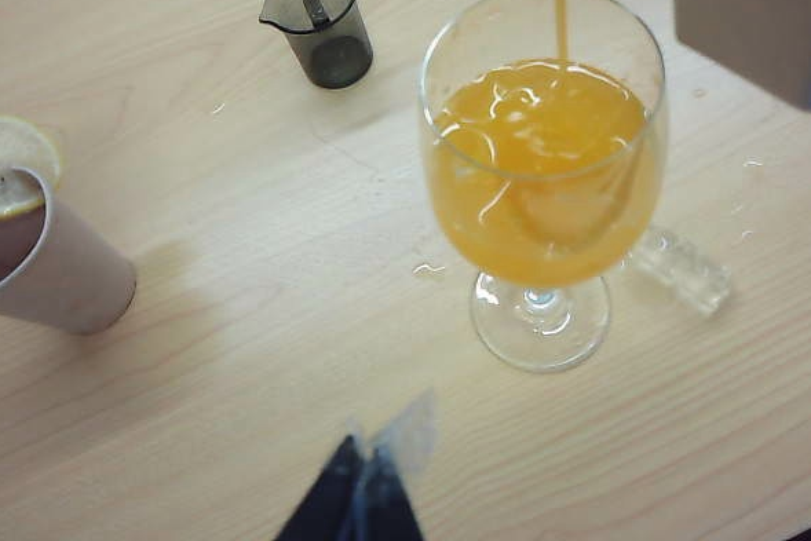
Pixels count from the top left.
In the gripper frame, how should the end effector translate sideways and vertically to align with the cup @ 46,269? Go 180 millimeters left and 97 millimeters down.
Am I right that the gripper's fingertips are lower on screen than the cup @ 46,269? Yes.
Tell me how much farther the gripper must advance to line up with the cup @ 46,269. 194 millimeters in the pointing direction.
